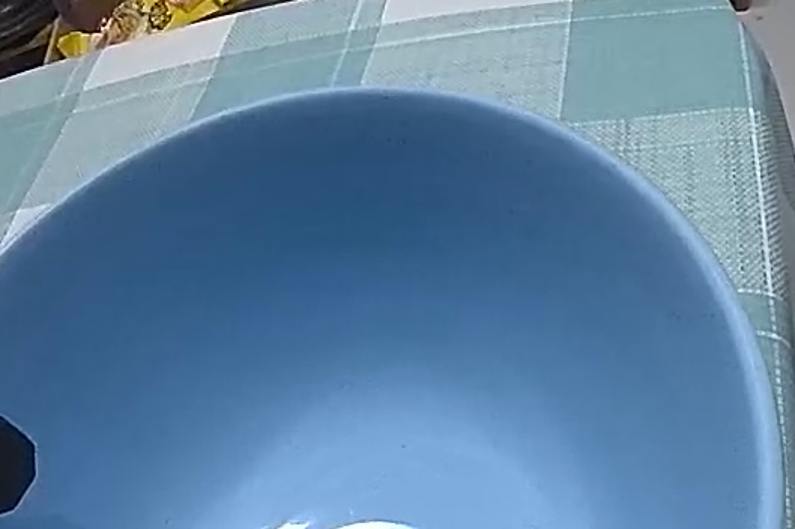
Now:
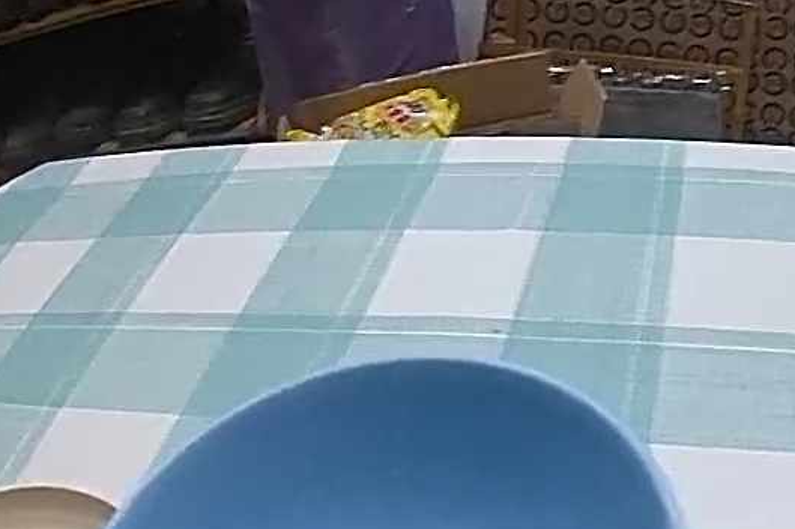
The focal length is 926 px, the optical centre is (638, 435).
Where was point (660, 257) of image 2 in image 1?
hidden
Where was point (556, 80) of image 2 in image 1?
out of view
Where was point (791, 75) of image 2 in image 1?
out of view
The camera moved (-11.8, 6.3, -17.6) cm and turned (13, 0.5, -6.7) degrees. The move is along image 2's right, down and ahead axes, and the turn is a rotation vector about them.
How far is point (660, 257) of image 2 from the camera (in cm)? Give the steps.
Same point in image 1: hidden, so can't triangulate
Depth ~ 46.4 cm
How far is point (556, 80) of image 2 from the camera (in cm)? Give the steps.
Same point in image 1: out of view, so can't triangulate
Depth ~ 103.5 cm
